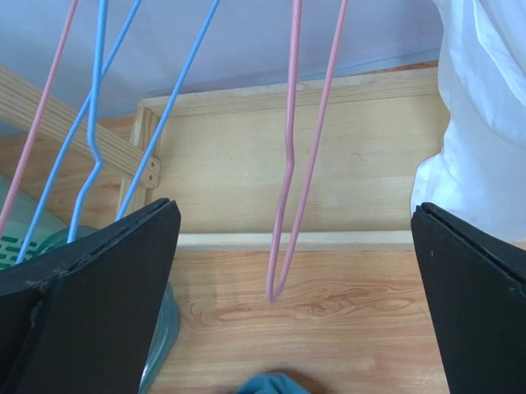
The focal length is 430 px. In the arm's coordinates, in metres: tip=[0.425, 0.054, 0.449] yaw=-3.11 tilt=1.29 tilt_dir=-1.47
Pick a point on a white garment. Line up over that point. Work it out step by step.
White garment: at (511, 127)
Where the gripper would land: (380, 299)
Error right in the picture ~ 0.124 m
Error up in the picture ~ 0.101 m
Picture right, in the arm's axes = (cos(yaw), sin(yaw)) = (cos(-3.11), sin(-3.11)) = (-1.000, -0.032)
Picture up, in the arm's axes = (-sin(yaw), cos(yaw)) = (0.032, -1.000)
Move = error right * picture right + error up * picture up = 0.124 * (-1.000, -0.032) + 0.101 * (0.032, -1.000) = (-0.121, -0.105) m
New position = tip + move = (0.425, 0.054) + (-0.121, -0.105) = (0.304, -0.051) m
Length of the move = sqrt((-0.121)**2 + (-0.105)**2) = 0.160 m
Already lined up (within 0.02 m)? 0.160 >= 0.02, so no
